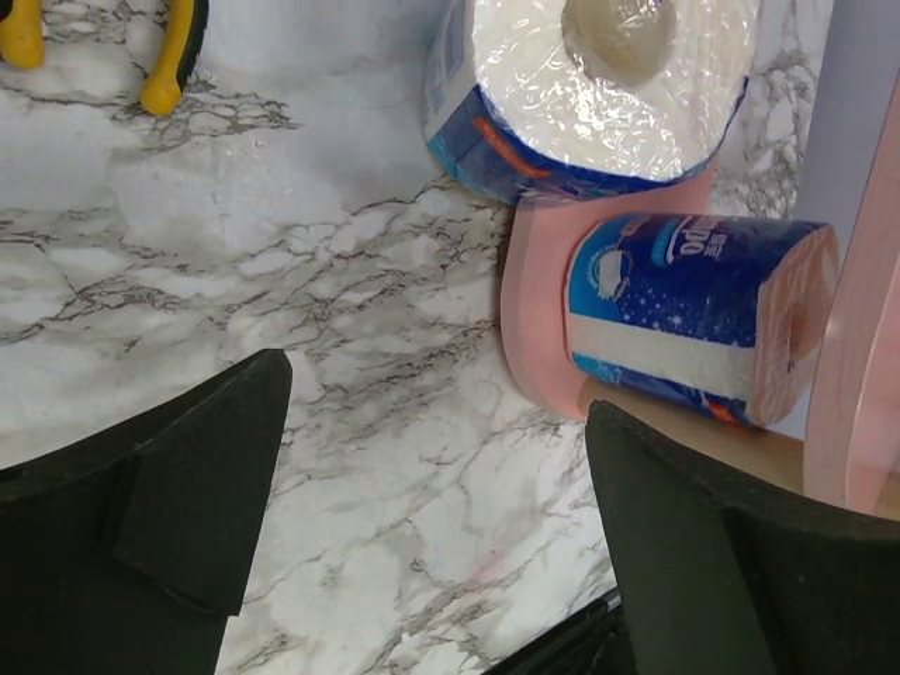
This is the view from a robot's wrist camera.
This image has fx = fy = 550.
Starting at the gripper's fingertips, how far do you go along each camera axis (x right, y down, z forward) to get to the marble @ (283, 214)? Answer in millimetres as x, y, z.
(-69, -76, 94)
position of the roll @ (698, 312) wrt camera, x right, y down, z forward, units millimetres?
(114, -15, 255)
